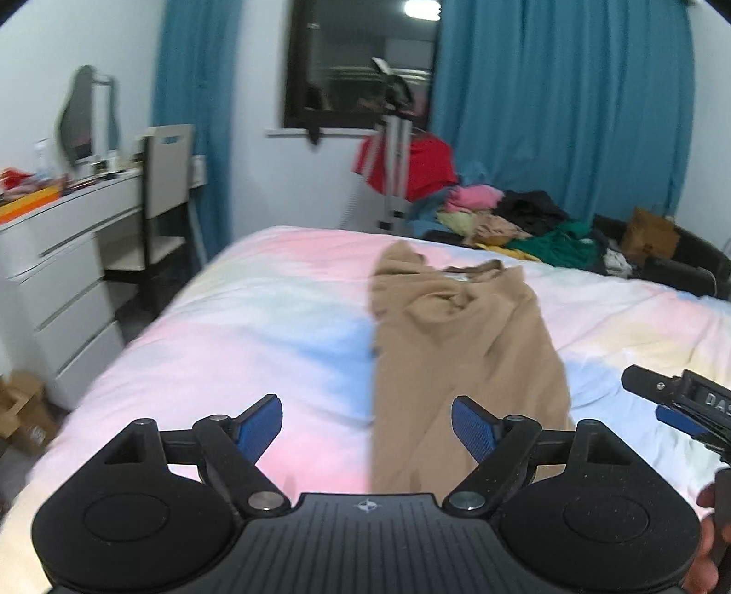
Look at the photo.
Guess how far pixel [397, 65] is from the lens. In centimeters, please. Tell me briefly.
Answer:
In this image, the depth of pixel [397, 65] is roughly 149.9cm.
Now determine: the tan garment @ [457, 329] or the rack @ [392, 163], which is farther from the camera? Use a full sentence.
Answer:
Out of the tan garment @ [457, 329] and the rack @ [392, 163], the one further from the camera is the rack.
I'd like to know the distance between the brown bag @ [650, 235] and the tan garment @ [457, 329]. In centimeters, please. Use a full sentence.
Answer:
Going straight from the brown bag @ [650, 235] to the tan garment @ [457, 329] covers 161.2cm.
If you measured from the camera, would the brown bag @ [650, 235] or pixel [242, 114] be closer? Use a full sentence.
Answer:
In the comparison between the brown bag @ [650, 235] and pixel [242, 114], the closer to the camera is the brown bag @ [650, 235].
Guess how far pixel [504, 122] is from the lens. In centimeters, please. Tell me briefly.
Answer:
Pixel [504, 122] is at a depth of 141.3cm.
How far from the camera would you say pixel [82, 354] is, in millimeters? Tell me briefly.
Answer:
The z-distance from the camera to pixel [82, 354] is 866mm.
